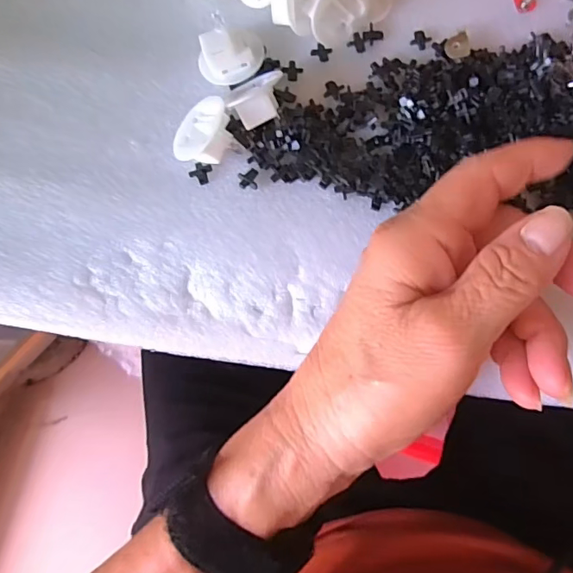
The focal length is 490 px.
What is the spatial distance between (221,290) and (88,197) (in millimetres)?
79

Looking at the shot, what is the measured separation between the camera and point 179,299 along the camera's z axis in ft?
0.757

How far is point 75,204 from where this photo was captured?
237 mm

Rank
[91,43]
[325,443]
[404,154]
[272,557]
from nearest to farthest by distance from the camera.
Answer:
[325,443], [272,557], [404,154], [91,43]

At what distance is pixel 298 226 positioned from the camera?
0.748 feet

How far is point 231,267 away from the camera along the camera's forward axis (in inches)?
9.00

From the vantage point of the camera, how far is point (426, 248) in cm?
16.4

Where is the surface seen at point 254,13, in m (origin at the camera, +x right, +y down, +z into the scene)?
(-0.017, -0.141, 0.239)

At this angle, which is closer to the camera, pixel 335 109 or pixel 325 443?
pixel 325 443

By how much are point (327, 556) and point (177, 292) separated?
0.181 metres

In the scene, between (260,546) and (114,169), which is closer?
(260,546)

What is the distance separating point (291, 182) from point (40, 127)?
12.8cm

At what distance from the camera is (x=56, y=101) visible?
0.241 meters

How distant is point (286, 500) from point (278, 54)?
19.8 cm

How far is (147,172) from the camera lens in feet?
0.772

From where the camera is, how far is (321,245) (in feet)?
0.743

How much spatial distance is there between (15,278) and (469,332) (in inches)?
7.83

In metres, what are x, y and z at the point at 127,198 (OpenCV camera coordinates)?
(-0.076, -0.043, 0.236)

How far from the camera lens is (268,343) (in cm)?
23.0

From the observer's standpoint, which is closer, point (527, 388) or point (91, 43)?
point (527, 388)

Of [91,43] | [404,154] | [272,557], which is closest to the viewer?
[272,557]

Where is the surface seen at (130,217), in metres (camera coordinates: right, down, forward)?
(-0.073, -0.033, 0.234)

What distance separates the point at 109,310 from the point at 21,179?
0.256 feet
